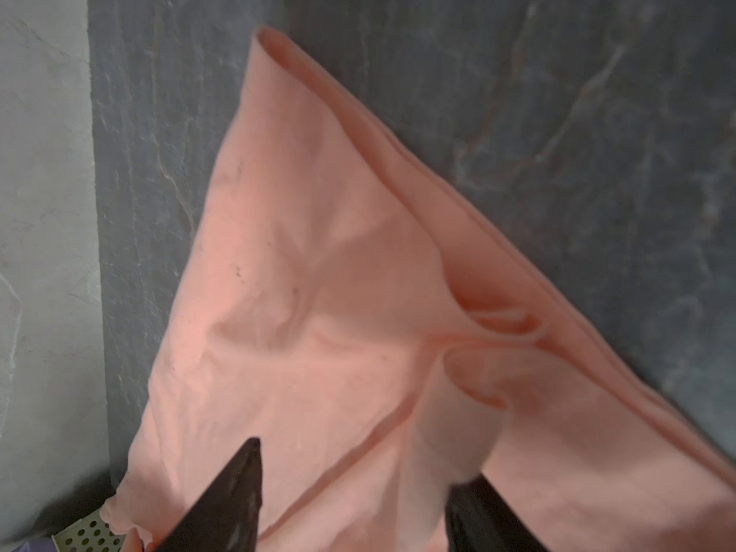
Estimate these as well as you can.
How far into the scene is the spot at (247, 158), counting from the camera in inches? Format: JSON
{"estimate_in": 5.2}
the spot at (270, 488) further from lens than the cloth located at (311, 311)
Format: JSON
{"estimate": true}
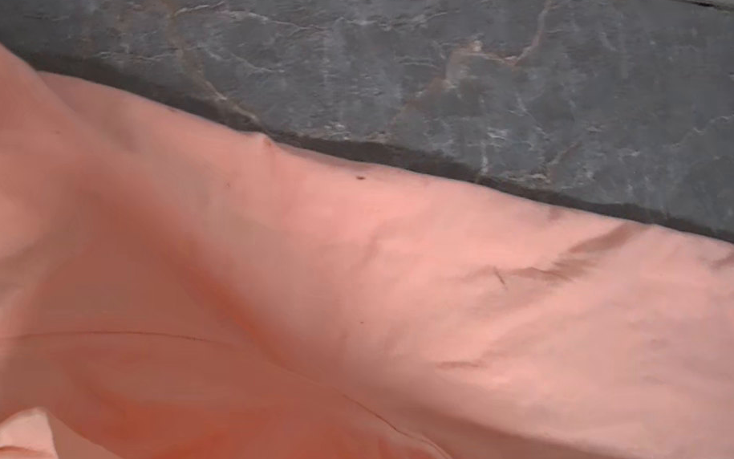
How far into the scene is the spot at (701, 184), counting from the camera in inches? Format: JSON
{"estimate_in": 17.0}
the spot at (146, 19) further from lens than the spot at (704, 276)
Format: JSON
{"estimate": false}
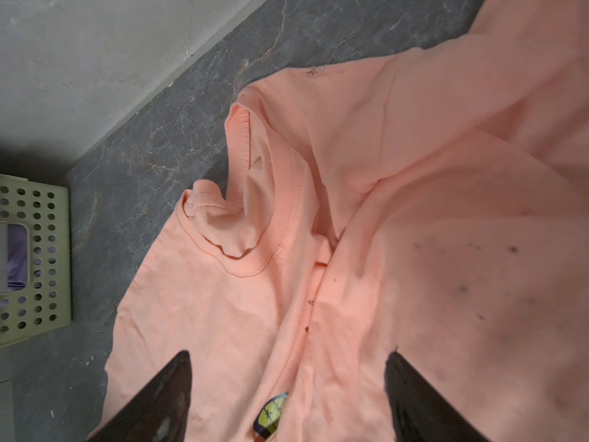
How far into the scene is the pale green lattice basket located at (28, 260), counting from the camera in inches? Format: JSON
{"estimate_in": 12.4}
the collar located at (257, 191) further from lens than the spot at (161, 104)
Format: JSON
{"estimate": false}
